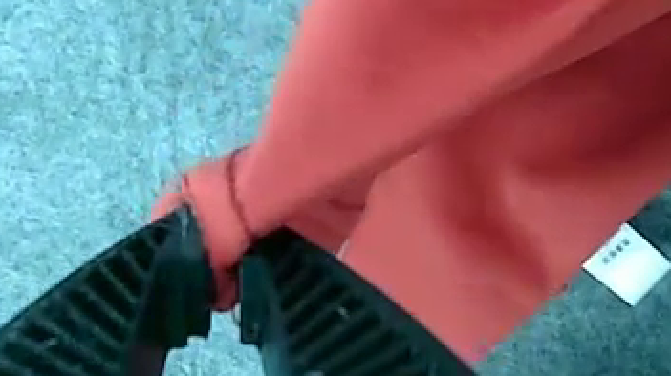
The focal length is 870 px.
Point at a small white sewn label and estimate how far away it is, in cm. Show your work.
Position in the image: (627, 264)
Edges: (606, 287), (649, 244)
Span in the image = √((649 - 606)² + (287 - 244)²) = 61 px
True span ≈ 1.6 cm
Distance = focal length · true span / span in the image = 870 · 1.6 / 61 = 22.8 cm
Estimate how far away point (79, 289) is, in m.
0.11
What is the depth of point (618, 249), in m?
0.22
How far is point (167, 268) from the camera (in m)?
0.12
